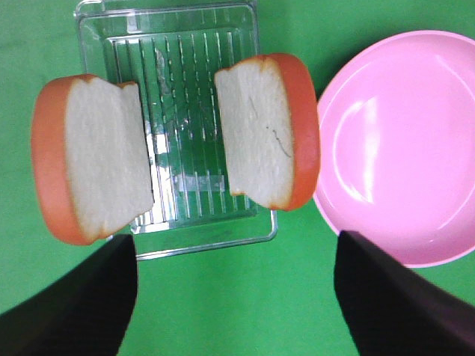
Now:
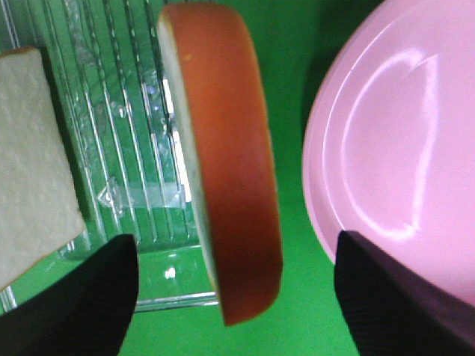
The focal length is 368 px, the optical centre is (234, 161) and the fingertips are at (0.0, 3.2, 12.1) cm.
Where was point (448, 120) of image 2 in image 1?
[385, 136]
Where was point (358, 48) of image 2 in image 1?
[334, 90]
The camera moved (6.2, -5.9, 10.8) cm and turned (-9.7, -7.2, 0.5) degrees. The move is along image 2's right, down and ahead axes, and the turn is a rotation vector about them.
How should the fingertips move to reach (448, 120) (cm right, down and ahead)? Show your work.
Same point in image 1: (385, 136)
Lens distortion: small
Without the rotation = (385, 136) rotated by (9.7, 7.2, -0.5) degrees = (447, 67)
Parallax in y = 67 - 120 = -53 px
Pixels from centre = 67 - 161 = -94 px
Depth = (focal length * move down - pixels from centre * move ahead) / parallax = (368 * (-5.9) - (-94) * 10.8) / (-53) = (-2171.2 - (-1015.2)) / (-53) = -1156 / (-53) = 21.8 cm
Right of the camera ≈ 12.5 cm
Down from the camera ≈ -2.4 cm
Offset = (right, down, depth) - fingertips = (12.5, -2.4, 21.8) - (0.0, 3.2, 12.1) = (12.5, -5.6, 9.7) cm
Would closing now pinch that exact spot? no
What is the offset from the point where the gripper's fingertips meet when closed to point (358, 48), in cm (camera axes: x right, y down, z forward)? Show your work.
Same point in image 1: (334, 90)
Lens distortion: small
Without the rotation = (334, 90) rotated by (9.7, 7.2, -0.5) degrees = (391, 16)
Parallax in x = 391 - 358 = 33 px
Pixels from centre = 391 - 234 = 157 px
Depth = (focal length * move right - pixels from centre * move ahead) / parallax = (368 * 6.2 - 157 * 10.8) / 33 = (2281.6 - 1695.6) / 33 = 586 / 33 = 17.8 cm
Right of the camera = (x - centre x) * depth / focal length = (358 - 234) * 17.8 / 368 = 6.0 cm
Down from the camera = (y - centre y) * depth / focal length = (48 - 161) * 17.8 / 368 = -5.5 cm
Offset = (right, down, depth) - fingertips = (6.0, -5.5, 17.8) - (0.0, 3.2, 12.1) = (6.0, -8.7, 5.7) cm
Would closing now pinch that exact spot? no
